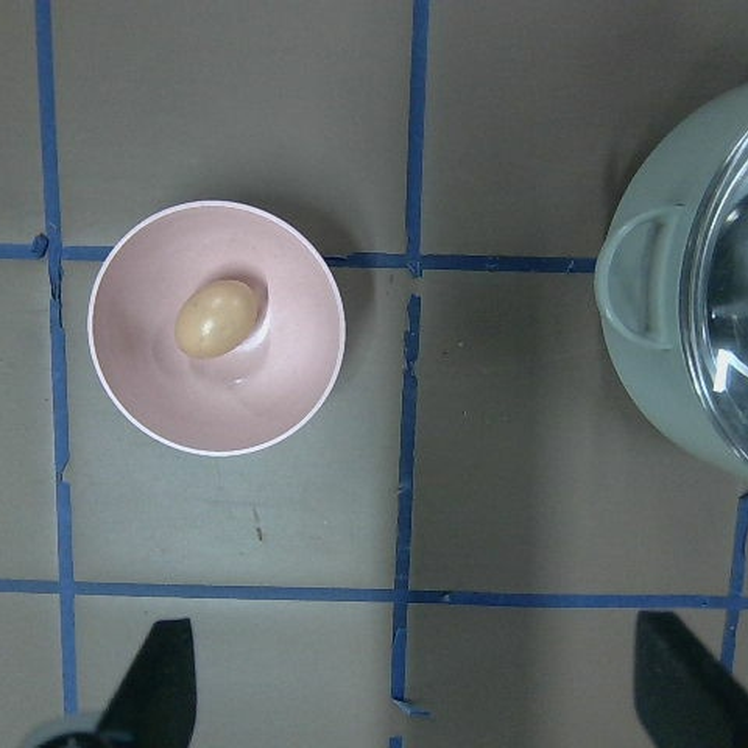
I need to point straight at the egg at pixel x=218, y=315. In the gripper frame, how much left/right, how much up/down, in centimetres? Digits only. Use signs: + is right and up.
-9.6, 6.5
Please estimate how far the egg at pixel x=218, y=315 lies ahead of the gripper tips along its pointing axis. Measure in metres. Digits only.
0.292
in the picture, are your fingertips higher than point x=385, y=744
yes
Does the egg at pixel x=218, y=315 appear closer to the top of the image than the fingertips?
yes
